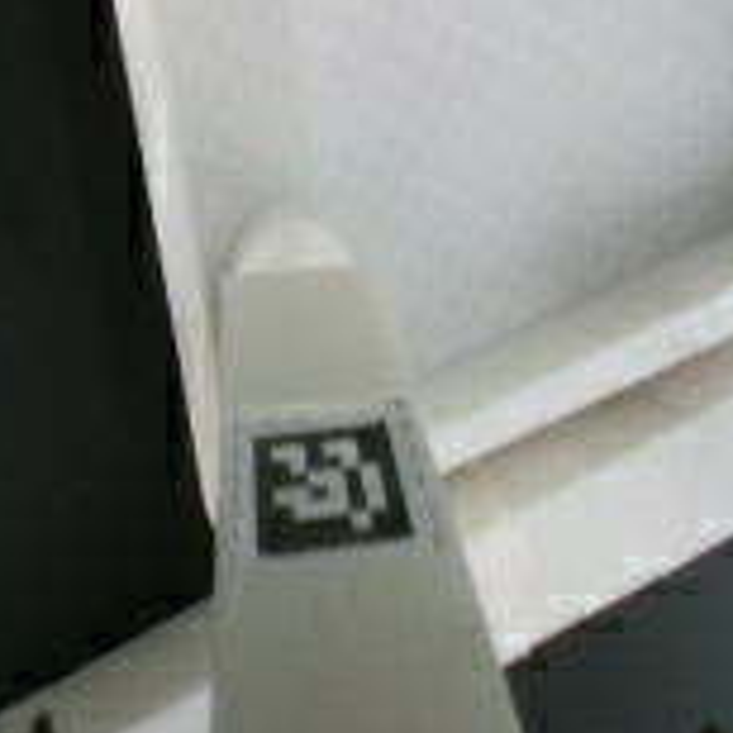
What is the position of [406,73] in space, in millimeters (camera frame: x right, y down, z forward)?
(10, -41, 188)

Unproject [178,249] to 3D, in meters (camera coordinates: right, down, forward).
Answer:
(-0.042, -0.015, 0.167)

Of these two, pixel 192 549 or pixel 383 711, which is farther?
pixel 192 549

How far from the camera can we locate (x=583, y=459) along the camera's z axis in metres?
0.182

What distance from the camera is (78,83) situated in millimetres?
177

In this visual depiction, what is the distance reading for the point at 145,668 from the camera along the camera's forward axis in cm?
18.7

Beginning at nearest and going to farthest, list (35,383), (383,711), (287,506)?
(383,711) → (287,506) → (35,383)

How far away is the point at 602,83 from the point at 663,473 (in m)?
0.057

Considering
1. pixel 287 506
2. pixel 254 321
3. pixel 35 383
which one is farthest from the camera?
pixel 35 383

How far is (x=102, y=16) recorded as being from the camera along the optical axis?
0.176m

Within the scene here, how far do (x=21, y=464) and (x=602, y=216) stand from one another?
15.3cm

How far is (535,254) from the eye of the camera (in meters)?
0.199

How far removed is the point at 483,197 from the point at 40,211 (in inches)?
4.33

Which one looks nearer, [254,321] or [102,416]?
[254,321]

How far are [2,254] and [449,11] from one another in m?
0.114

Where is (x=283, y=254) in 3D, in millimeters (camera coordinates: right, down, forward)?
(-20, -15, 181)

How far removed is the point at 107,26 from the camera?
0.176m

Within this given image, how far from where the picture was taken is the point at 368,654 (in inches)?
3.15

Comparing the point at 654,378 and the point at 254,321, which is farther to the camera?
the point at 654,378

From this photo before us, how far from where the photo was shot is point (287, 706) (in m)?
0.075

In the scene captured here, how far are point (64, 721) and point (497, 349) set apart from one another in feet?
0.400

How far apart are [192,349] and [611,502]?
0.101 m

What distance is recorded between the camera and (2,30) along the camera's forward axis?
6.79 inches
